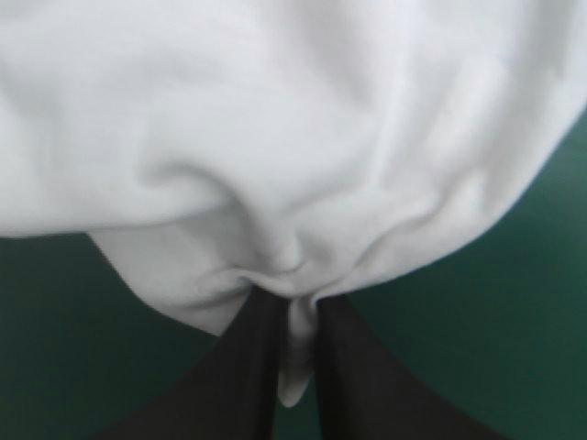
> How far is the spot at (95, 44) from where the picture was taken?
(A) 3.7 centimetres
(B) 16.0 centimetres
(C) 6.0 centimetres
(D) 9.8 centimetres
(D) 9.8 centimetres
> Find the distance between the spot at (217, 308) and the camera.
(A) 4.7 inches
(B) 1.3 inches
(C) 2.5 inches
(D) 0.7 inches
(A) 4.7 inches
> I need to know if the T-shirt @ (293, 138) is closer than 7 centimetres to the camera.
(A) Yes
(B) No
(B) No
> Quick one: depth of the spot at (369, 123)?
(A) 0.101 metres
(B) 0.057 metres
(A) 0.101 metres
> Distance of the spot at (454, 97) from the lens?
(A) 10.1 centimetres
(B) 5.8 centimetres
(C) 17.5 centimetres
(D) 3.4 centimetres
(A) 10.1 centimetres
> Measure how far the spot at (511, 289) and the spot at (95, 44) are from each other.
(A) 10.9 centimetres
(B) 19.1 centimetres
(A) 10.9 centimetres
